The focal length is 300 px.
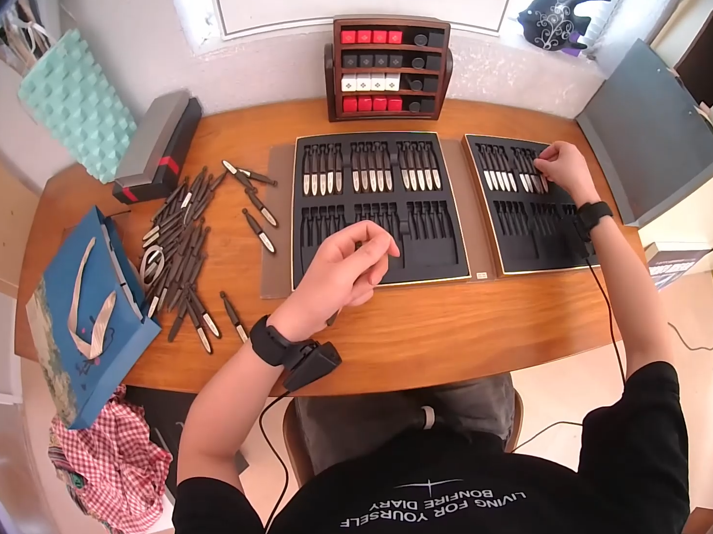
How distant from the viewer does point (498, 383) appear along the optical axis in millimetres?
513

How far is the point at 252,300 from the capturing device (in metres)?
0.373

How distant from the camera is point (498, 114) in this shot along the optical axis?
485 mm

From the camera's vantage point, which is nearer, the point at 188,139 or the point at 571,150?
the point at 571,150

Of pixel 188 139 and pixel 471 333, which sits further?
pixel 188 139

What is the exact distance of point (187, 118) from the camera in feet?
1.415

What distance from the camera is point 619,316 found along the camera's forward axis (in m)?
0.272

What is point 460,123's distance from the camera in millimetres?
472

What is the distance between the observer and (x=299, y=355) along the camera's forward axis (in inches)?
11.79

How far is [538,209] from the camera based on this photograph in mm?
401

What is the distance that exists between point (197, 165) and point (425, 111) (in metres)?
0.390

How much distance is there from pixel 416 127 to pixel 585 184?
293 millimetres

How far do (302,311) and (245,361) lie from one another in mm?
88

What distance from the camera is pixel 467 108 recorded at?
0.494 m

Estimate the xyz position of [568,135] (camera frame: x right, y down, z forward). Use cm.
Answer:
(44.3, -28.4, 47.1)

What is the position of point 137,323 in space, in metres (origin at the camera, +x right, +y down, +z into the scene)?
(-0.291, 0.072, 0.311)

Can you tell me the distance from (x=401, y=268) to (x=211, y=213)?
295 mm

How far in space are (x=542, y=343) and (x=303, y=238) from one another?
0.366 metres

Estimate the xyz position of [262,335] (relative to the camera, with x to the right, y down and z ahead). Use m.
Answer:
(-0.093, 0.066, 0.277)

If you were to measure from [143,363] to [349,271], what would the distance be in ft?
1.129

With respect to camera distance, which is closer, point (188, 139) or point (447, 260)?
point (447, 260)
